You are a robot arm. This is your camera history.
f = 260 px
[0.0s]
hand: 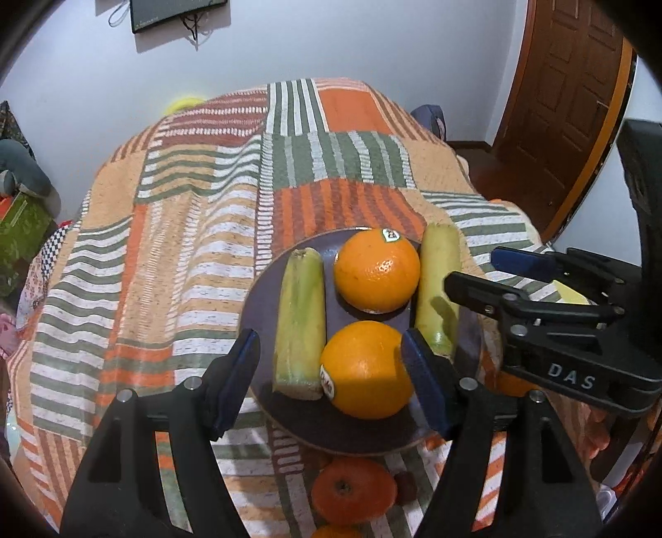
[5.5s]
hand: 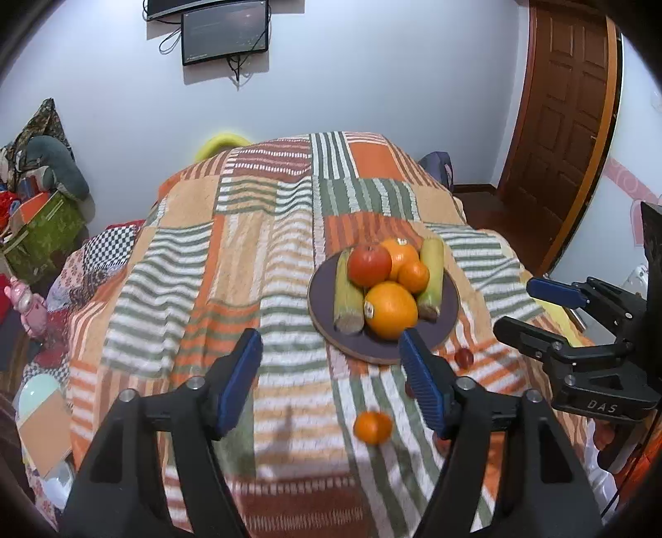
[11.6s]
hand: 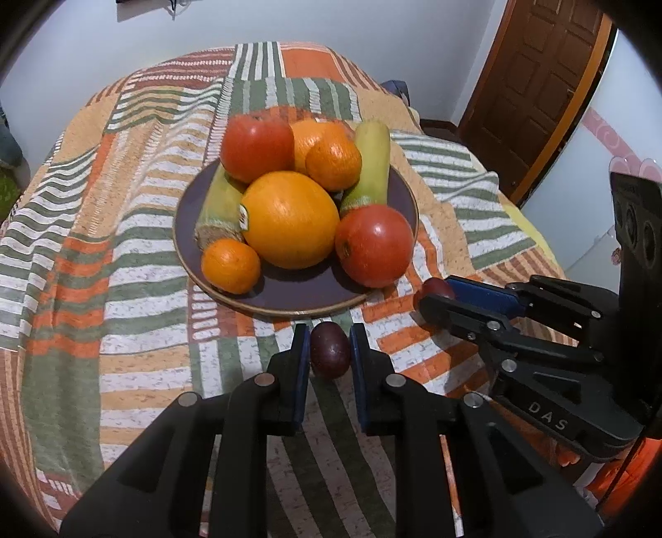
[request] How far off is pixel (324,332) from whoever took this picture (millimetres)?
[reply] about 116 millimeters
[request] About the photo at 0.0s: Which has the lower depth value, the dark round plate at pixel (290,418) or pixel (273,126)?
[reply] the dark round plate at pixel (290,418)
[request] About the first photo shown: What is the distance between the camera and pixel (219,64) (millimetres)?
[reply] about 745 millimeters
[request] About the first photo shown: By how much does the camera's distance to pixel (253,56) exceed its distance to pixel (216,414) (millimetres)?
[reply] about 715 millimeters
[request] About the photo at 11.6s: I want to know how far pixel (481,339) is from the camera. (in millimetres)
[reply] about 101 millimeters
